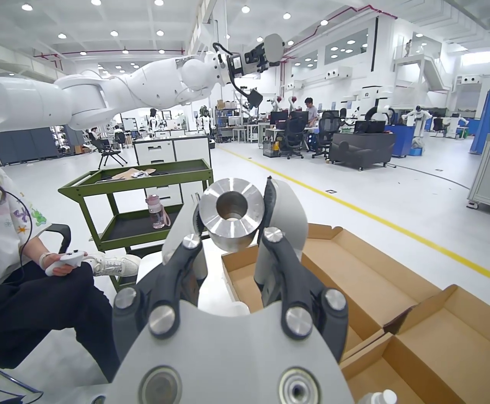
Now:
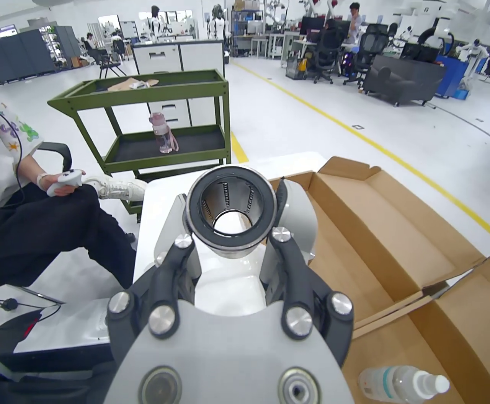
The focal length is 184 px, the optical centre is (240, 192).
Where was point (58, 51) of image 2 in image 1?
[63, 139]
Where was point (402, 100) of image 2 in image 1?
[364, 164]
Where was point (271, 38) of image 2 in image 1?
[249, 128]
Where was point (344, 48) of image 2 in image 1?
[307, 130]
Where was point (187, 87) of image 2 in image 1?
[179, 174]
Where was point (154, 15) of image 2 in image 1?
[152, 115]
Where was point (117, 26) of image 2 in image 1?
[119, 122]
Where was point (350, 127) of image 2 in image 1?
[324, 192]
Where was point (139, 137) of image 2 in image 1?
[134, 215]
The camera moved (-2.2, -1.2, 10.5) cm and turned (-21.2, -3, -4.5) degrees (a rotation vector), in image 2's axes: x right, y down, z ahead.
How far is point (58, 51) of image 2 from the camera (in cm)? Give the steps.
Match in image 1: (63, 139)
Lens distortion: too large to triangulate
Depth ~ 412.2 cm
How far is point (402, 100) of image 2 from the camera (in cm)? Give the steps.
Match in image 1: (364, 164)
Lens distortion: too large to triangulate
Depth ~ 247.6 cm
